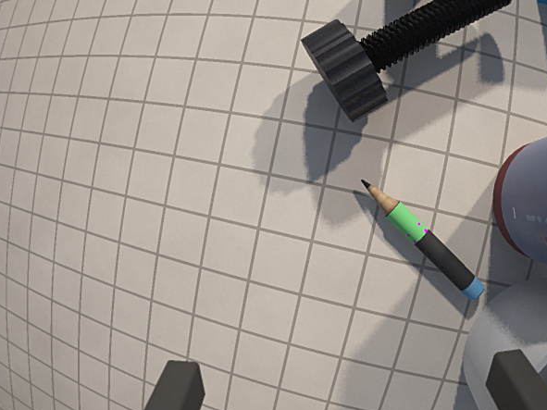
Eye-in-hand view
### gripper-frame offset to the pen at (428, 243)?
The displacement from the fingertips to the pen at (428, 243) in the end-effector frame is 0.048 m right, 0.003 m up and 0.096 m forward.

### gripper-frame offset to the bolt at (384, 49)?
The displacement from the fingertips to the bolt at (384, 49) in the end-effector frame is 0.023 m right, 0.096 m up and 0.104 m forward.

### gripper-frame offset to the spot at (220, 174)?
The displacement from the fingertips to the spot at (220, 174) in the end-effector frame is 0.062 m left, 0.029 m up and 0.134 m forward.

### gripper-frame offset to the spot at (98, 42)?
The displacement from the fingertips to the spot at (98, 42) in the end-effector frame is 0.161 m left, 0.120 m up and 0.175 m forward.

